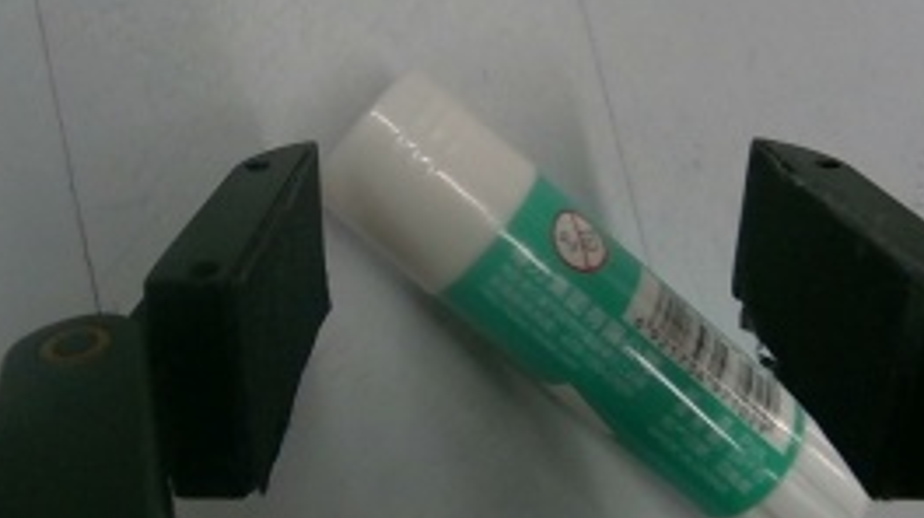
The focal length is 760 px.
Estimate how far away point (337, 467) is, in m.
0.130
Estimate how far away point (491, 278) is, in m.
0.113
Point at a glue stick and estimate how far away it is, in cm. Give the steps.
Location: (435, 190)
Edges: (551, 391), (650, 273)
Size in the image = √((650 - 551)² + (391 - 273)²) = 154 px
True size ≈ 2.4 cm
Distance = focal length · true size / size in the image = 760 · 2.4 / 154 = 11.8 cm
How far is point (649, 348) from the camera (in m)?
0.113
